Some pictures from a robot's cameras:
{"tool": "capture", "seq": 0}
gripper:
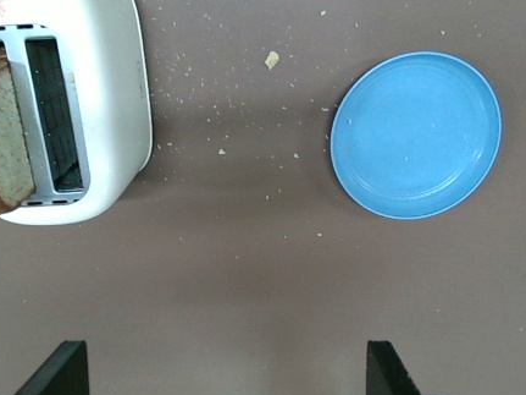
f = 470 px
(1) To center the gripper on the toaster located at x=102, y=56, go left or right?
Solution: Left.
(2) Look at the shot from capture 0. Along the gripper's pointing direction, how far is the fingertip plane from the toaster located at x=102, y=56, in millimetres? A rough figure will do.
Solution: Approximately 236mm.
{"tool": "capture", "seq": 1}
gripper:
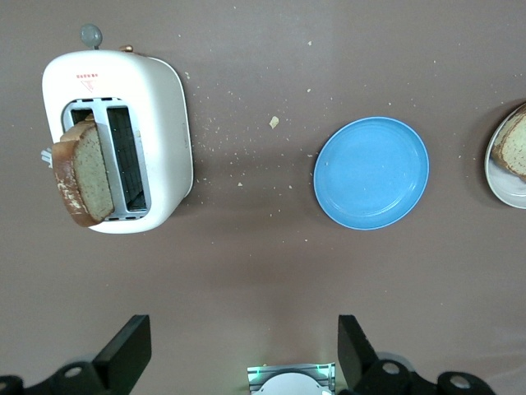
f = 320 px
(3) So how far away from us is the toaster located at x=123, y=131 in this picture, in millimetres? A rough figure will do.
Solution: Approximately 398mm.
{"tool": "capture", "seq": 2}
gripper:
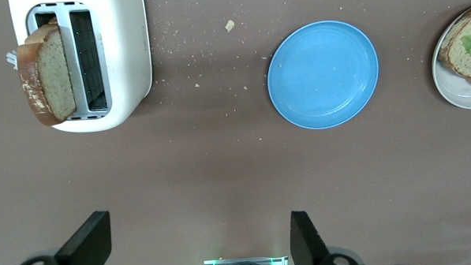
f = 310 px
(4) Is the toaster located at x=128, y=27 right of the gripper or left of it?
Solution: Left.
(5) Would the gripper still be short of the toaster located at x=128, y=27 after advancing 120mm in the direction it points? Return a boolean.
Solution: True
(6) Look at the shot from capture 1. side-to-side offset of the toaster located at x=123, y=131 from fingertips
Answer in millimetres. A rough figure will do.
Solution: Left by 169mm.
